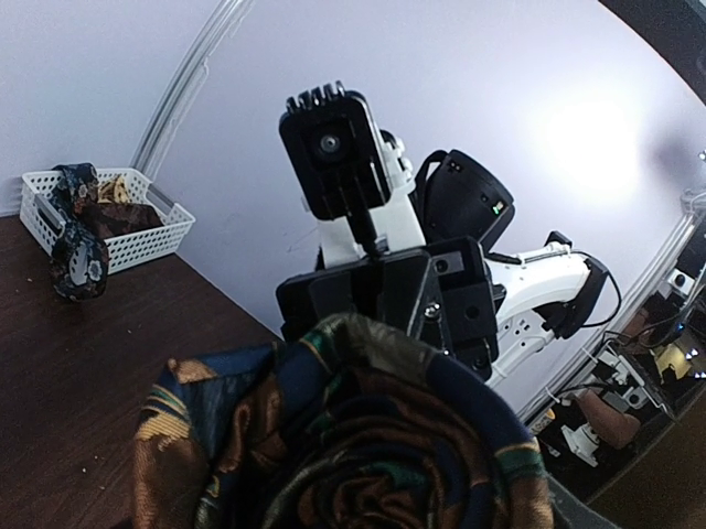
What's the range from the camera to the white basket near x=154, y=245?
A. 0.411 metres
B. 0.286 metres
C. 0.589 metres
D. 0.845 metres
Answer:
C.
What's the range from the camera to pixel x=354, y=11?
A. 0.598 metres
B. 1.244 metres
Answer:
A.
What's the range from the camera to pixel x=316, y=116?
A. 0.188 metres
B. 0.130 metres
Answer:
B.
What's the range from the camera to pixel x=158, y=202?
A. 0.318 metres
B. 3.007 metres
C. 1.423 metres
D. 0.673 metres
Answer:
D.
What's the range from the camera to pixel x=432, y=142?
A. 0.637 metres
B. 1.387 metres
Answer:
A.
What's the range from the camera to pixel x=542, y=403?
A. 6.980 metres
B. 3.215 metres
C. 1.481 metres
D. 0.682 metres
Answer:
D.
